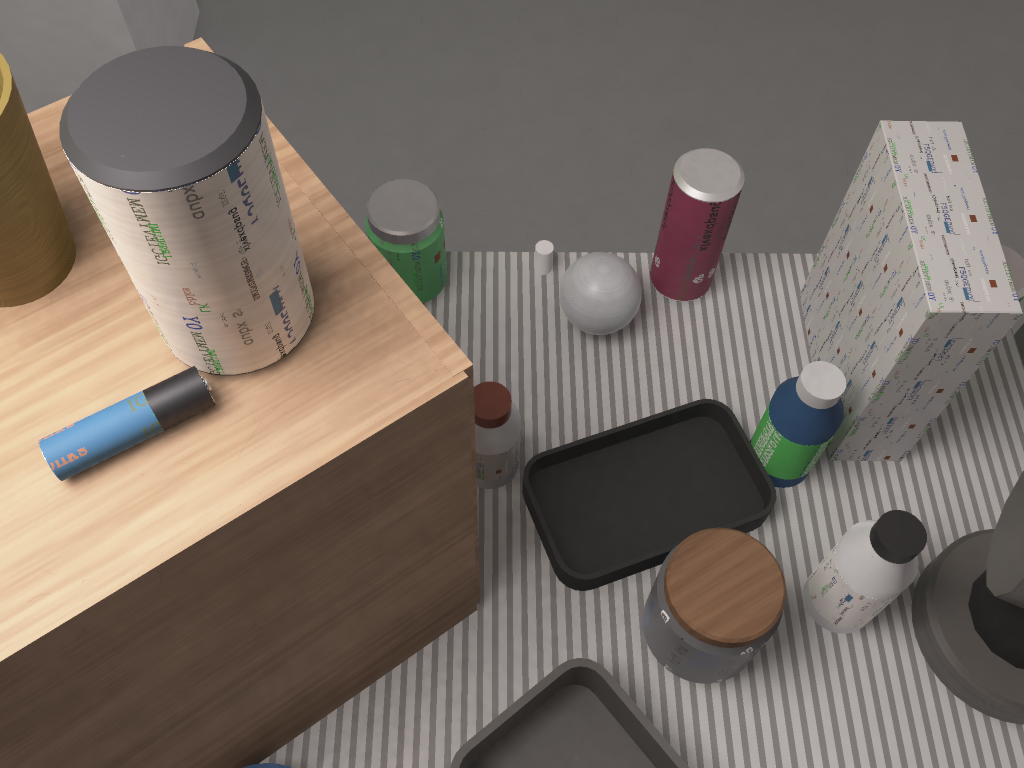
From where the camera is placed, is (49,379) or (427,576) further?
(427,576)

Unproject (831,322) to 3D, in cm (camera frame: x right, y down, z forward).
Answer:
(24.7, -4.7, 75.4)

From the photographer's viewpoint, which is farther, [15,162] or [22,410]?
[22,410]

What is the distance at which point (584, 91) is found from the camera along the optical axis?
6.171 feet

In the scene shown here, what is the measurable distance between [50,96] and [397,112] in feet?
1.99

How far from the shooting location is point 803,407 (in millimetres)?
662

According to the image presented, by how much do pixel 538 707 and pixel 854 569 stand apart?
225mm

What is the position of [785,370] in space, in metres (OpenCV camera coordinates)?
(0.223, -0.011, 0.796)

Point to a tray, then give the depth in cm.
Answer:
(644, 492), 73.5 cm

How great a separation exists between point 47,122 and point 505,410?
323 mm

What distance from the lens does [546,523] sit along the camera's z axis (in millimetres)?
721

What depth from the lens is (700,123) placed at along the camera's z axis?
72.57 inches

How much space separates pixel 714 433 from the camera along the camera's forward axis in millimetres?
762

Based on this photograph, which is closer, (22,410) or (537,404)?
(22,410)

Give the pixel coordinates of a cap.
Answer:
[543, 257]

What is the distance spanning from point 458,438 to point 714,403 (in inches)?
13.65

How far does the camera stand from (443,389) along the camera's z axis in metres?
0.41

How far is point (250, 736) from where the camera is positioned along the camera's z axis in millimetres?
585

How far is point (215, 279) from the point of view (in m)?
0.35
